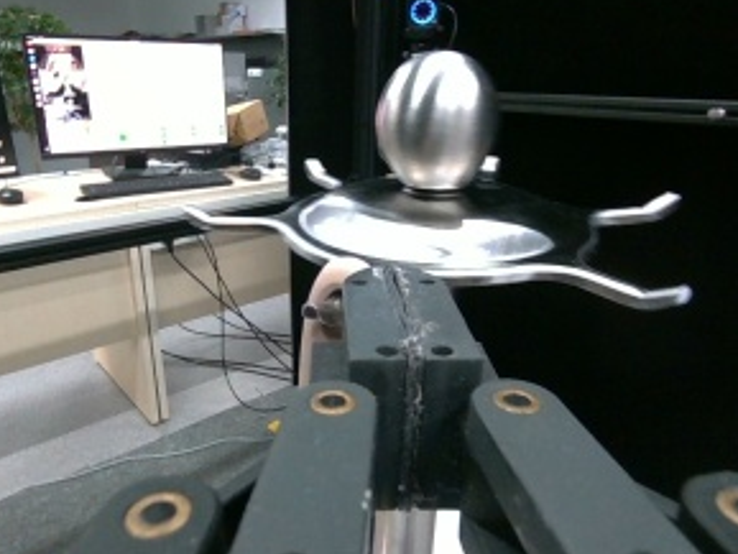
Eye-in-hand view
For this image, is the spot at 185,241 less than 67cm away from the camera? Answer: No.
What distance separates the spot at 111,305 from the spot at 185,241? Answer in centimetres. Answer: 26.9cm.
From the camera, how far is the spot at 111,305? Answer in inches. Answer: 59.3in.
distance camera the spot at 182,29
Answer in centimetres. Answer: 541.7cm.
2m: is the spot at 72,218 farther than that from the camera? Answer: No.
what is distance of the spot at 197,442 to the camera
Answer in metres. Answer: 1.617m.
